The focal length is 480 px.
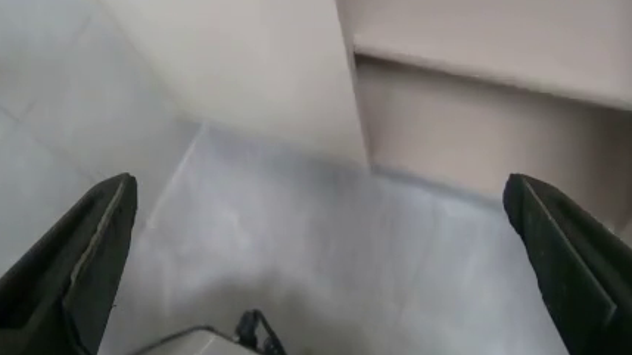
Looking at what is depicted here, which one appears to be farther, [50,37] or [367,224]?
[367,224]

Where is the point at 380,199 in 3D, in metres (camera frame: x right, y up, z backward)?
(0.122, -0.043, -0.927)

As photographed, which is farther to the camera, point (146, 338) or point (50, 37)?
point (146, 338)

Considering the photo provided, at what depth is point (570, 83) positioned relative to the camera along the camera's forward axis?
48.5 cm

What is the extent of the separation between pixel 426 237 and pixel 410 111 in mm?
234

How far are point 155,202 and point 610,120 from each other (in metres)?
0.825

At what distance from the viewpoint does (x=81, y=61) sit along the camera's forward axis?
0.723 meters

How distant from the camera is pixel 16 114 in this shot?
66.7cm

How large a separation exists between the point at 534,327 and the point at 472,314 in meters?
0.094

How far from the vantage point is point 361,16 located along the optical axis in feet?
1.896

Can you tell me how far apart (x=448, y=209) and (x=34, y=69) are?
705mm

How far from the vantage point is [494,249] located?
844 mm

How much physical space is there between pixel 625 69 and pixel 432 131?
32.8cm

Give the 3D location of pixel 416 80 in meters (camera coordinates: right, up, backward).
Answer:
(0.167, 0.163, -0.829)

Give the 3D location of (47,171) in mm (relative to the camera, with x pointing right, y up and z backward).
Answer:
(-430, 10, -751)

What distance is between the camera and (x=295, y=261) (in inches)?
36.14

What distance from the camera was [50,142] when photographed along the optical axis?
0.740 m

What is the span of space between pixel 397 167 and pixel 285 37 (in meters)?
0.304

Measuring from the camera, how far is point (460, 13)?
554 mm

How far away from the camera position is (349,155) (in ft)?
2.599
